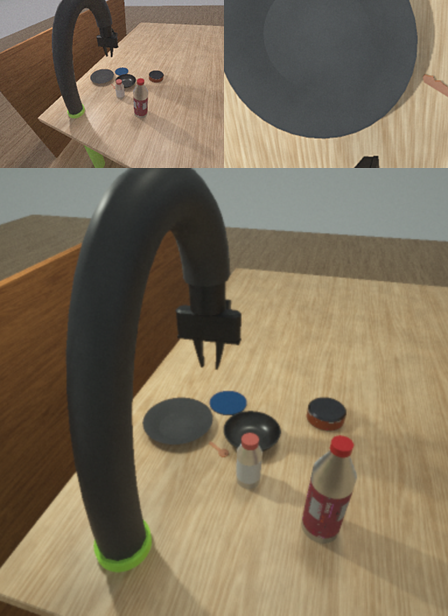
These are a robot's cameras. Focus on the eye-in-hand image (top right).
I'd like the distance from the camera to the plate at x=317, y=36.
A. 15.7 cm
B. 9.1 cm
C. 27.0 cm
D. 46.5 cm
C.
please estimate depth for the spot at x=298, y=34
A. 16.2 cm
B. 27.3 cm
B.
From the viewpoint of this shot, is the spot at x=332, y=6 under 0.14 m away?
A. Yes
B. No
B.
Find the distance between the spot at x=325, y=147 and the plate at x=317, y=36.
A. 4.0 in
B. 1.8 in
A.
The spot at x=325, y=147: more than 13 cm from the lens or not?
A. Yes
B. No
A.
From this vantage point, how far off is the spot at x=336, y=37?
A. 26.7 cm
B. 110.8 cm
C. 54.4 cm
A.
